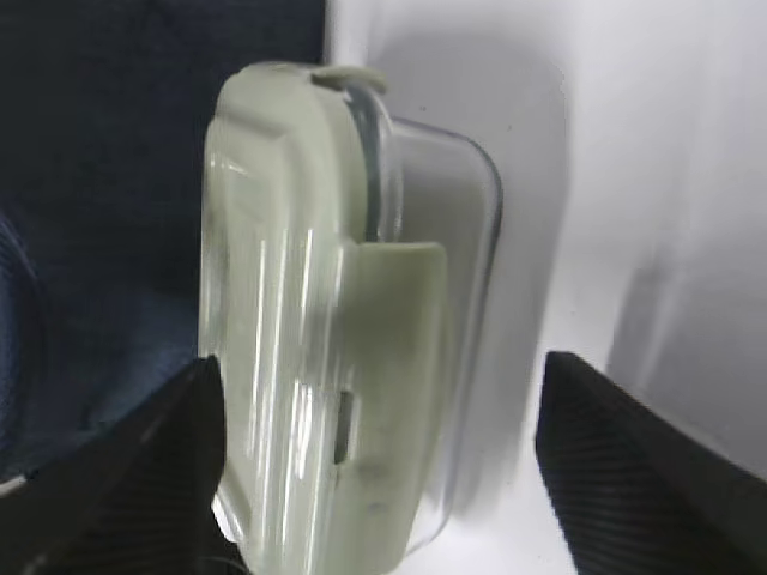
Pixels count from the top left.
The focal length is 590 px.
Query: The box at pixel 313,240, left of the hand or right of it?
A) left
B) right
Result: A
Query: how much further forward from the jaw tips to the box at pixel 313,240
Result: 11 mm
